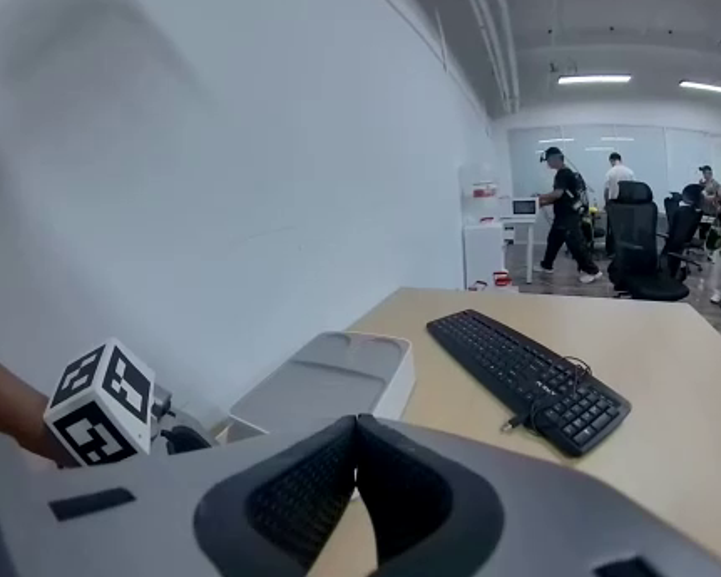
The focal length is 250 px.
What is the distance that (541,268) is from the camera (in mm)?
3079

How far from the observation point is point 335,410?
0.982 ft

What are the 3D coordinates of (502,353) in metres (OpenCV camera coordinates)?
(0.271, 0.124, 0.438)

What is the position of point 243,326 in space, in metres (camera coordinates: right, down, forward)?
(-0.220, 0.072, 0.450)

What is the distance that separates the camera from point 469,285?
1.914 metres

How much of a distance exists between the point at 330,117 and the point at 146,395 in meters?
0.711

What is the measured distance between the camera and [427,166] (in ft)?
3.953

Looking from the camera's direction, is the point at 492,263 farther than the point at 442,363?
Yes

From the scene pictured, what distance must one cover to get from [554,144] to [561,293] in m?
3.168

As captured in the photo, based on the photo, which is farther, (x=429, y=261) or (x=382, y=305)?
(x=429, y=261)

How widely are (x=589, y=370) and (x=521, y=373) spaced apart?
12.3 centimetres

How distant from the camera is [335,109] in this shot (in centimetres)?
62.0

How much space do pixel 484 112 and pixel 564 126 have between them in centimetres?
166.6

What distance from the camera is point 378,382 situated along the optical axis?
340mm

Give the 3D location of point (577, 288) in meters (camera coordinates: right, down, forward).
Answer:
(2.390, -0.007, 2.287)

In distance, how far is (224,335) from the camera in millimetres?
418

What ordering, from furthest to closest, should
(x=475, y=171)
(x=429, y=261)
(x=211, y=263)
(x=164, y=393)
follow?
(x=475, y=171) > (x=429, y=261) > (x=211, y=263) > (x=164, y=393)

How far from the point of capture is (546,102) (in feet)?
10.788

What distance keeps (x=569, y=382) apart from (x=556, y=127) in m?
5.286

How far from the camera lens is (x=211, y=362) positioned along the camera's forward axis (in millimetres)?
396

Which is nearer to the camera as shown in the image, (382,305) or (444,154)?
(382,305)

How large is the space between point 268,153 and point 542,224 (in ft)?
17.132

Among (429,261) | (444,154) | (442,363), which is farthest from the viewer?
(444,154)
